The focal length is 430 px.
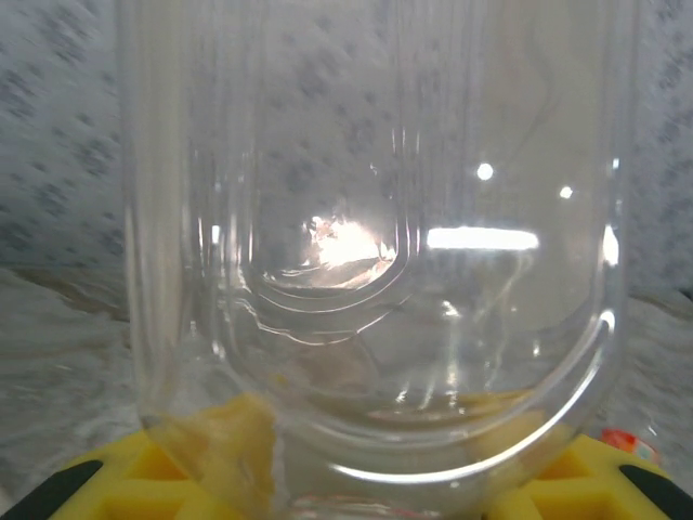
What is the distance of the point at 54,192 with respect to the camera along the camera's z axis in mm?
494

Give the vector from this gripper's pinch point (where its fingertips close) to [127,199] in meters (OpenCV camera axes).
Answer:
(-0.274, -0.109, 0.419)

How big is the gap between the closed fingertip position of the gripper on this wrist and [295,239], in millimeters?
567

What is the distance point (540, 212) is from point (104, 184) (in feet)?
2.015

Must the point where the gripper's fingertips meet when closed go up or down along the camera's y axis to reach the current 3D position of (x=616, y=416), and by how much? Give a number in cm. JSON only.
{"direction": "down", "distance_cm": 17.3}

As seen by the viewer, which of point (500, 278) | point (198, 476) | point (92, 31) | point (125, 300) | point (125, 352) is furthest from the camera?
point (500, 278)

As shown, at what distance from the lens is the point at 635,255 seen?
719 millimetres

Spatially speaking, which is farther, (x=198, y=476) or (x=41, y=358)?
(x=41, y=358)

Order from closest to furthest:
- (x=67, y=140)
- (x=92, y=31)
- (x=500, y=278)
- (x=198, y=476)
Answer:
(x=198, y=476)
(x=92, y=31)
(x=67, y=140)
(x=500, y=278)

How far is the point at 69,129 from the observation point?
0.443 m

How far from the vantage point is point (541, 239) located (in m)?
0.679

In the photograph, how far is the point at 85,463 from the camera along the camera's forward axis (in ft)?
0.226

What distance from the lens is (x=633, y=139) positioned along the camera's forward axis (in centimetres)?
54.4

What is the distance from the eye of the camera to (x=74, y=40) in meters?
0.385

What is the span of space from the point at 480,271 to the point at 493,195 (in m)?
0.119

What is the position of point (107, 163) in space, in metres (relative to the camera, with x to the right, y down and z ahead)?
(-0.276, -0.110, 0.476)

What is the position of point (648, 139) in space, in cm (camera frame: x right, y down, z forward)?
(38.6, -15.8, 54.8)

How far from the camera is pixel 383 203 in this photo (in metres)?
0.668

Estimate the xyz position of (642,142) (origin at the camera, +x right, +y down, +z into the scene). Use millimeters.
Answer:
(380, -154, 549)

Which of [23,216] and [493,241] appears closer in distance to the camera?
[23,216]

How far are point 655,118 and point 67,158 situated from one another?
0.701 metres

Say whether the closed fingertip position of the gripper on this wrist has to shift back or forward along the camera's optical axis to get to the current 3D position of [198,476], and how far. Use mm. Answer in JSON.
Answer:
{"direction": "back", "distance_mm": 33}

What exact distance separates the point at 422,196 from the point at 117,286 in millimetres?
451

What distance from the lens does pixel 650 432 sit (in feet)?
1.820

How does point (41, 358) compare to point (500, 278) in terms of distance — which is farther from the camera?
point (500, 278)

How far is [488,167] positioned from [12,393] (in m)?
0.656

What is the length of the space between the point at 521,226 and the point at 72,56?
61.4cm
